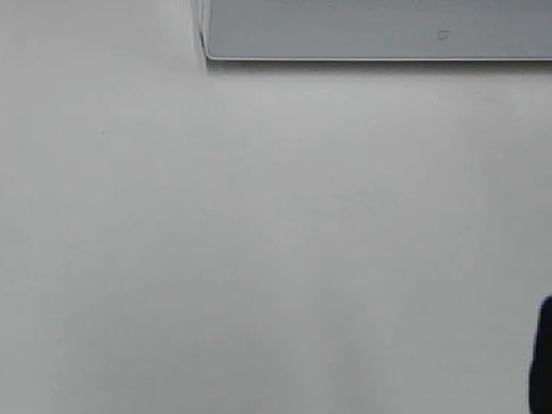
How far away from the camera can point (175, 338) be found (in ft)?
1.317

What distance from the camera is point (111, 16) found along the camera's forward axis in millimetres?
571

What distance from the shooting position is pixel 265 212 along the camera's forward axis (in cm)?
46.1

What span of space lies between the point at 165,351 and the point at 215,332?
2.9 cm

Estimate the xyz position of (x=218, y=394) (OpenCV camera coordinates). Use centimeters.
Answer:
(-3.0, 9.7, 38.4)

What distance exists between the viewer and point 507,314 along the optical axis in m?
0.431

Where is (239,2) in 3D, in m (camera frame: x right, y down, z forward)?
(-0.024, -0.135, 0.473)

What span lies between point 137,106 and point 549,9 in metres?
0.301

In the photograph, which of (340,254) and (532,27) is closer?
(340,254)

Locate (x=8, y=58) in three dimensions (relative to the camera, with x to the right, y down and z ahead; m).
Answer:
(-0.199, -0.111, 0.530)

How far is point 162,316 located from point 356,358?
0.110 m

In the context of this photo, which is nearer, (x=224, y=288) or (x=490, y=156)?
(x=224, y=288)

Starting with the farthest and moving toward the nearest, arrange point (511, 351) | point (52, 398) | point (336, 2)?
point (336, 2)
point (511, 351)
point (52, 398)

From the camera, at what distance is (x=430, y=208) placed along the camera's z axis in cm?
47.6

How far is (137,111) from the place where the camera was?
1.666ft

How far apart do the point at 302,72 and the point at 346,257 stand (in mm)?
168

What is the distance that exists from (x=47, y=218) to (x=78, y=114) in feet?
0.302

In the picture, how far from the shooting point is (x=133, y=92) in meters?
0.519

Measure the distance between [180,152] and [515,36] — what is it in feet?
0.857

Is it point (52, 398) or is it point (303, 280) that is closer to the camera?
point (52, 398)

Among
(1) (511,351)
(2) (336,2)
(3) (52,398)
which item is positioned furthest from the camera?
(2) (336,2)

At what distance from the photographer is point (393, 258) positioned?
0.448 meters

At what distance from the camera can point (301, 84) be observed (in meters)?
0.539
